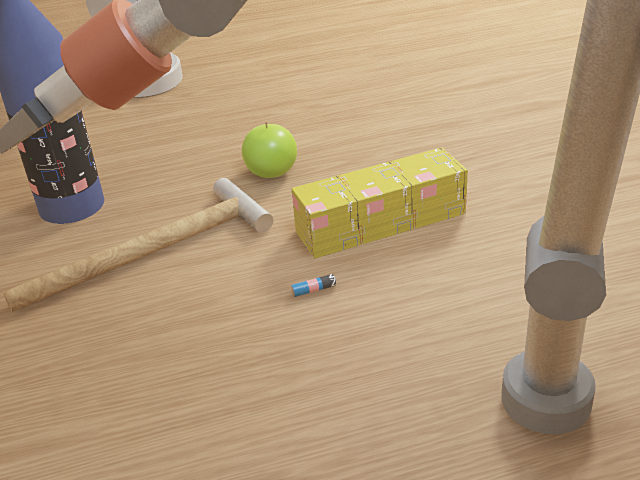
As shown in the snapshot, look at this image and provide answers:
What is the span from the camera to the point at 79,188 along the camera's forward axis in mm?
1071

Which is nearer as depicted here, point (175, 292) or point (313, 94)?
point (175, 292)

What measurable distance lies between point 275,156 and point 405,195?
8.05 inches

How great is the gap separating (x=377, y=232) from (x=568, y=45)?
65.2cm

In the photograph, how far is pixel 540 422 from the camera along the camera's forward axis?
747 millimetres

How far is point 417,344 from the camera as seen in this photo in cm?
86.4

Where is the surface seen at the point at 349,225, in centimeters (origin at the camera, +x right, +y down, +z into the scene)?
(3.5, -1.7, 98.6)

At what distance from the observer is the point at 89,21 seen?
0.689 meters

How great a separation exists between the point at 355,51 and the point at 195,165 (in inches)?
17.33

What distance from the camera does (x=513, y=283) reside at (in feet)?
3.062

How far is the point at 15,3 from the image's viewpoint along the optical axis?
947 mm

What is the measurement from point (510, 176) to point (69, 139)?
57.4cm

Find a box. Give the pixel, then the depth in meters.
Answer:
(379, 201), 0.984 meters

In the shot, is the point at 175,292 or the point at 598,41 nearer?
the point at 598,41

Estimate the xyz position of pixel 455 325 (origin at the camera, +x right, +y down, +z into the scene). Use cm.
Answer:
(14.4, 9.1, 88.3)

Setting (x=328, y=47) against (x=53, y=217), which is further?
(x=328, y=47)

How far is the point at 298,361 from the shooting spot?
855 millimetres

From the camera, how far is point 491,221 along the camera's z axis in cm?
103.2
